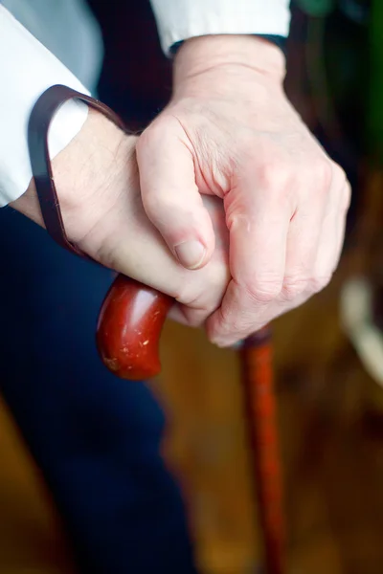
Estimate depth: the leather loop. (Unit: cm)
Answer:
The depth is 49.1cm.
